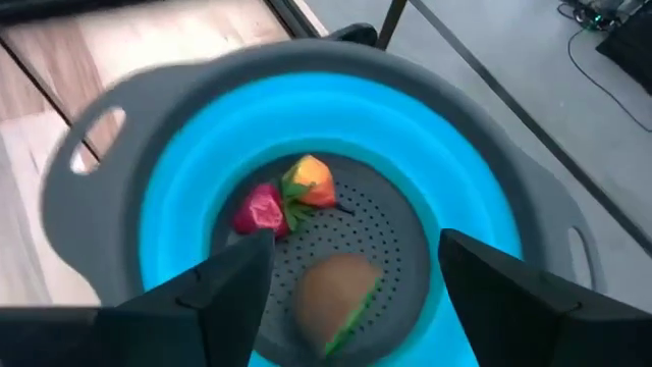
Q: which is deeper pixel (121, 233) or pixel (476, 110)
A: pixel (476, 110)
Q: Between pixel (46, 250) and the red strawberry @ (258, 212), what's closest to the camera?
A: the red strawberry @ (258, 212)
Q: Find the distance between the red strawberry @ (258, 212) and the brown kiwi @ (334, 291).
A: approximately 62 millimetres
Q: From where this photo was taken, how far away is the brown kiwi @ (334, 291)?
A: approximately 167 millimetres
Q: Would you say pixel (633, 42) sits under 1000 millimetres away from the camera? Reply YES or NO.
A: NO
Q: Which is further off, pixel (169, 219) or pixel (325, 236)?
A: pixel (325, 236)
